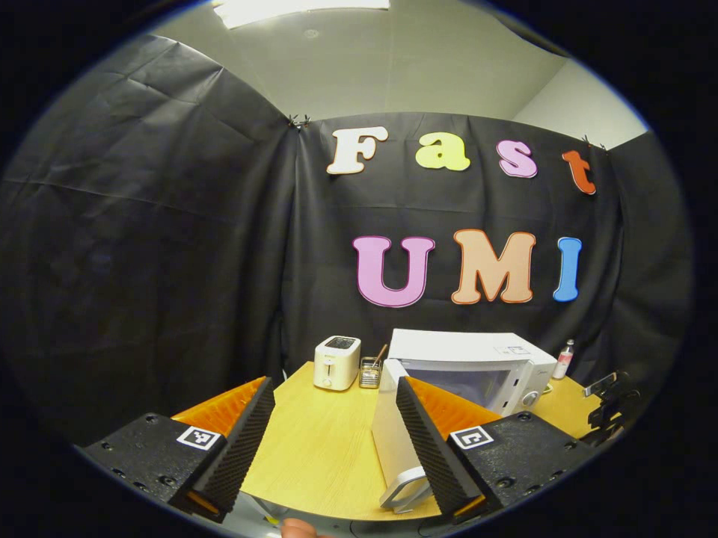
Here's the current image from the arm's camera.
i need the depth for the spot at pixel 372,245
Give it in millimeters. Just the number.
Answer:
966
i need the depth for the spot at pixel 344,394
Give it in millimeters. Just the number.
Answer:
690
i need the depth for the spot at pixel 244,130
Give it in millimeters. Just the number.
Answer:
705
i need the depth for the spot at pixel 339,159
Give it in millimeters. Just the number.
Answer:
1047
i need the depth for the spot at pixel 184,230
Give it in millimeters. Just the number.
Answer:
520
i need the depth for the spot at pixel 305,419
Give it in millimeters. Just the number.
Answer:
515
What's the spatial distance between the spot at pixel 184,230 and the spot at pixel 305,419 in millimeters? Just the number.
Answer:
679
